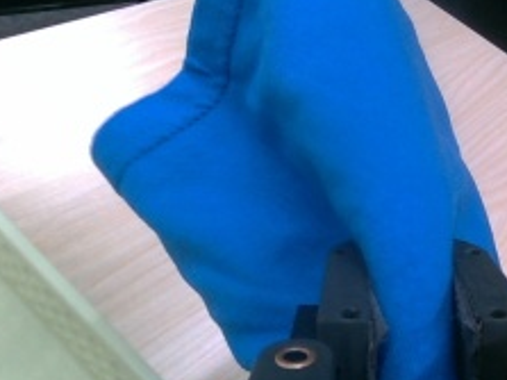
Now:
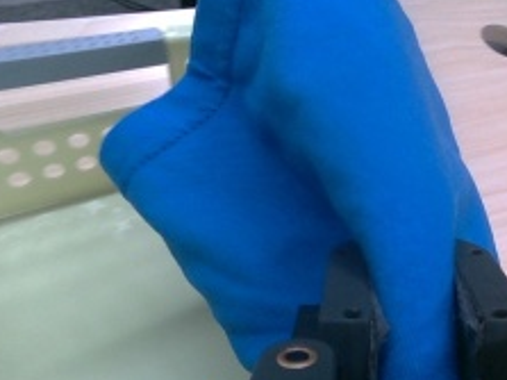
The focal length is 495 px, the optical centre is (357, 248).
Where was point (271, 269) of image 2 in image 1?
moved
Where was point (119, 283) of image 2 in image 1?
out of view
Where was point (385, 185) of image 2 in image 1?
moved
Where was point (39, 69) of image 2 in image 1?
out of view
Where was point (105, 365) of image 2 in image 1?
out of view
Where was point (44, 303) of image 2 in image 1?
out of view
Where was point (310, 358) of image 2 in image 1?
on the gripper
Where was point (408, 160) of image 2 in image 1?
moved
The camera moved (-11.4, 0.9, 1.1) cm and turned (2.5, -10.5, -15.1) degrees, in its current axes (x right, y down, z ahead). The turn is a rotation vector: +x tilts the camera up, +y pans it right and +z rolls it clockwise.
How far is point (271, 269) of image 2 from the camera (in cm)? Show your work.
Same point in image 1: it moved, so can't triangulate
Depth ≈ 13.3 cm
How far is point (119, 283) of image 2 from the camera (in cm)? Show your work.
Same point in image 1: out of view, so can't triangulate
Depth ≈ 23.9 cm
